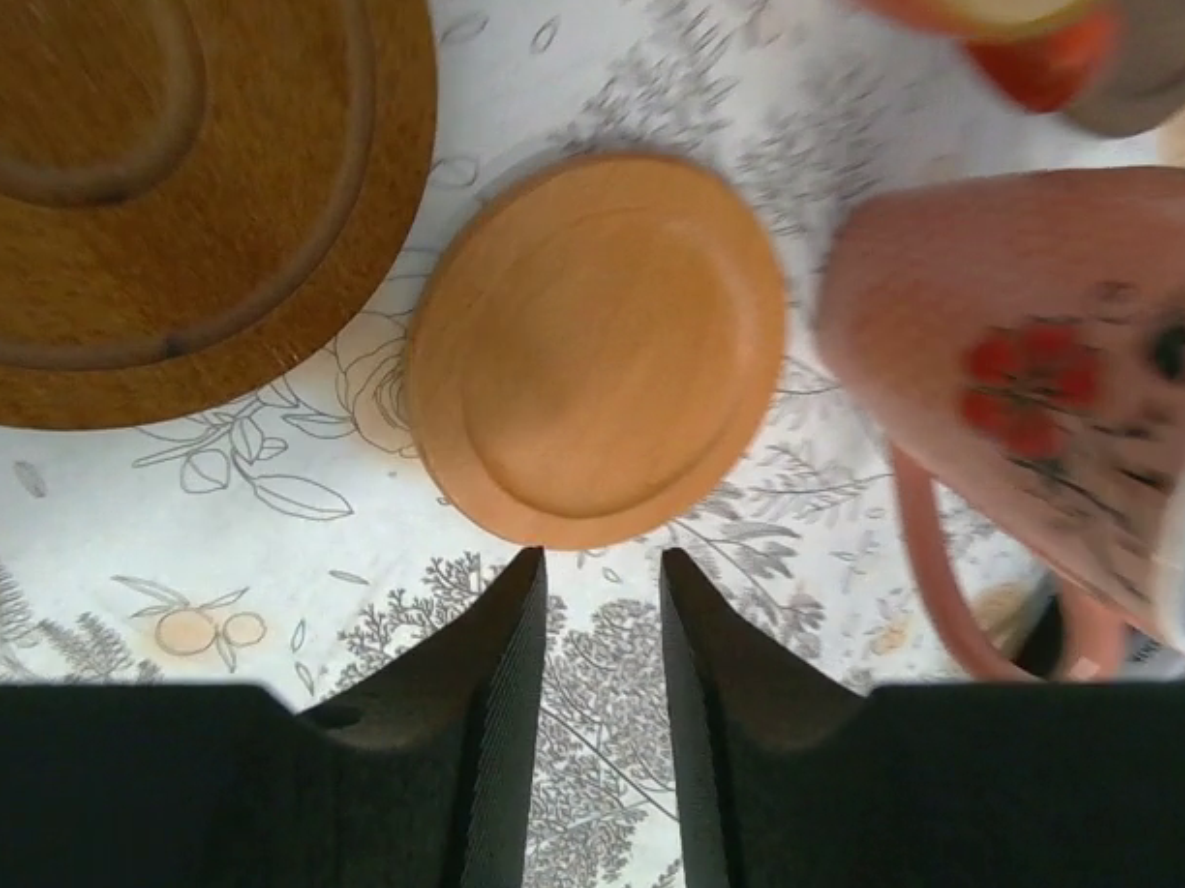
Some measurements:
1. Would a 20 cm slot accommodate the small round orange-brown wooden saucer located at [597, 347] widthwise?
yes
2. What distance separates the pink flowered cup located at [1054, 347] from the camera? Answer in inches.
~5.4 in
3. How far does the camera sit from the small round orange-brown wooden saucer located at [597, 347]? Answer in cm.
~17.9 cm
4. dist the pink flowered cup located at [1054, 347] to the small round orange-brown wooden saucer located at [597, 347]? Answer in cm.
~8.8 cm
